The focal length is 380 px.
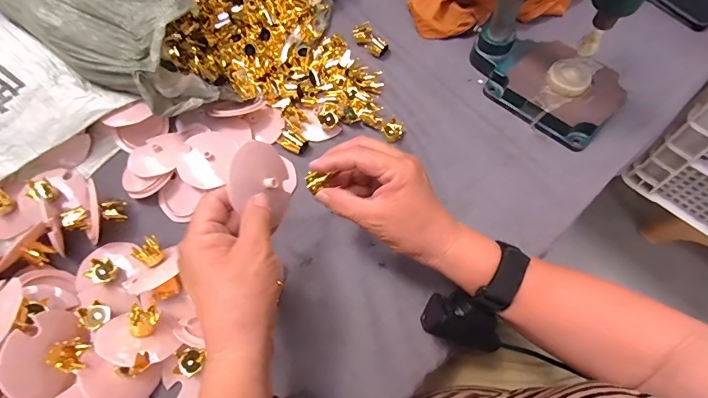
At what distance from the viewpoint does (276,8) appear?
589mm

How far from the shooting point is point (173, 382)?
0.397 m

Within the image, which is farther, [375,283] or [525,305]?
[375,283]

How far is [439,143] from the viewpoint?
49.5cm

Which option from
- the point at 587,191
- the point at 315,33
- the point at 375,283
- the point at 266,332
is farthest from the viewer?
the point at 315,33

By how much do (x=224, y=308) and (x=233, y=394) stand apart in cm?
5.4

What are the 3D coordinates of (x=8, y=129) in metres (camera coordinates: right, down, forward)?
(-0.458, -0.092, 0.500)

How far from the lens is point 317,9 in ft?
1.963

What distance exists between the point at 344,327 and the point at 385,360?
5.3 centimetres

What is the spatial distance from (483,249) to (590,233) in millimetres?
962

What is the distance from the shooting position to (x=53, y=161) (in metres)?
0.561

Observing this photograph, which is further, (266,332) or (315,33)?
(315,33)

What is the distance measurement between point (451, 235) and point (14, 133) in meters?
0.572

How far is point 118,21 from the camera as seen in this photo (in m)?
0.474

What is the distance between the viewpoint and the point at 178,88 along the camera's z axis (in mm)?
476

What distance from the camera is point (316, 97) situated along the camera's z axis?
1.701 feet

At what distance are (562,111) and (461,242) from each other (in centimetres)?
27.4

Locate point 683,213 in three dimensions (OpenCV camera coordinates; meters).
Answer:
(0.631, 0.027, 0.722)

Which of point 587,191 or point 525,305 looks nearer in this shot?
point 525,305

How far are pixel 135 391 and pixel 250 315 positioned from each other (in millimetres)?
229

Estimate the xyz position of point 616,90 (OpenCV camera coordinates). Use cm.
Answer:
(34.2, -14.1, 49.1)

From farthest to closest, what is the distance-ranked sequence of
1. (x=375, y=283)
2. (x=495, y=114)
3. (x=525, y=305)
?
(x=495, y=114)
(x=375, y=283)
(x=525, y=305)

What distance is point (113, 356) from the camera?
1.176 feet
